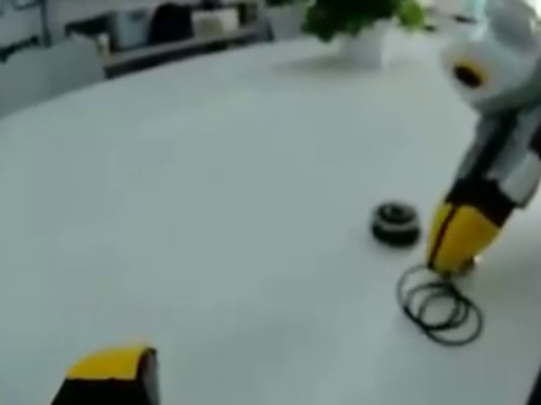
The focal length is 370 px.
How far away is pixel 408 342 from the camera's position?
0.209 meters

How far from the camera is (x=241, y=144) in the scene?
50.4cm

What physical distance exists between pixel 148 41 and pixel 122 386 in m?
2.482

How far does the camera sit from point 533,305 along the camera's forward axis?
20.9 cm

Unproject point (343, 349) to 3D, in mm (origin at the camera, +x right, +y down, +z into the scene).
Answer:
(41, 90, 213)

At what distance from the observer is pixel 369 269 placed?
272 mm

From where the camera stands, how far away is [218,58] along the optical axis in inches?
46.05

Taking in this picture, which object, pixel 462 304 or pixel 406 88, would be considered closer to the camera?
pixel 462 304

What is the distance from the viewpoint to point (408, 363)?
19.6 centimetres

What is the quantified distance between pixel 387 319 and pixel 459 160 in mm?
269

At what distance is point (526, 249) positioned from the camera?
0.851 feet

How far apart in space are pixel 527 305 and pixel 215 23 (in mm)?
2664

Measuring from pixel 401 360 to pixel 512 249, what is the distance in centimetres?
14.9

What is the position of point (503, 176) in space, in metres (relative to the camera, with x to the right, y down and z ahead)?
(0.142, -0.015, 0.198)

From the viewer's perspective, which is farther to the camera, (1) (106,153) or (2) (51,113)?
(2) (51,113)

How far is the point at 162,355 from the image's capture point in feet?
0.729

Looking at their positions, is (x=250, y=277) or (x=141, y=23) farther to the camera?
(x=141, y=23)

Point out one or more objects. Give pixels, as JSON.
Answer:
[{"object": "rings", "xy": [441, 307]}]
